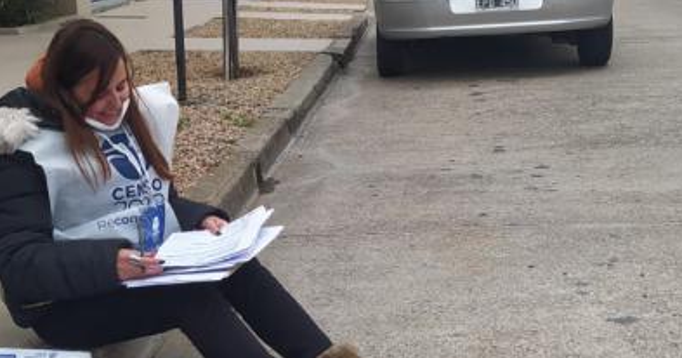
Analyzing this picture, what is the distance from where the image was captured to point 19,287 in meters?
2.94

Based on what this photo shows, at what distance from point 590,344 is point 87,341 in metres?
1.68

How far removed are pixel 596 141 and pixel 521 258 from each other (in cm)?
231

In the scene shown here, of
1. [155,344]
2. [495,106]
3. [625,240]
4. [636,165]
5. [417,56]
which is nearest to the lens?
[155,344]

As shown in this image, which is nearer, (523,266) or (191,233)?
(191,233)

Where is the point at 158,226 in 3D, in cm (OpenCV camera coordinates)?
(-54, 14, 331)

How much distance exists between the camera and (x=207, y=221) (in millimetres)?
3350

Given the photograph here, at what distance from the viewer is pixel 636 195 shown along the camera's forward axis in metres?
5.59

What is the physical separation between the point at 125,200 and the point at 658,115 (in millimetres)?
5079

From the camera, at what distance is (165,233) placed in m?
3.35

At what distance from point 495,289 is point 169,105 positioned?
5.26ft

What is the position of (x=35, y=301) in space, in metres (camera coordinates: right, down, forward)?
(-0.82, 0.33, 2.97)

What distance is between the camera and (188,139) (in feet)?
21.3

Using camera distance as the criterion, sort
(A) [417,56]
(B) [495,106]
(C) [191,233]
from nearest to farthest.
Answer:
(C) [191,233], (B) [495,106], (A) [417,56]

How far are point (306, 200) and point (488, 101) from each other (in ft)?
9.32

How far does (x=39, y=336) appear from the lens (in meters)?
3.31

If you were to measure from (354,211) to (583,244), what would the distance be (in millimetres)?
1163

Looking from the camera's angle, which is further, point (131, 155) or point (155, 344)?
point (155, 344)

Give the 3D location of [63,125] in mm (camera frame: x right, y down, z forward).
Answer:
(-769, -146, 3044)

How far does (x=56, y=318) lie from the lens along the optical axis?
312 cm

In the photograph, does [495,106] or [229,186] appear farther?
[495,106]

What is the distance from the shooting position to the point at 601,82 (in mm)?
8869

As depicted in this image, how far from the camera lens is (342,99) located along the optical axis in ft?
28.7
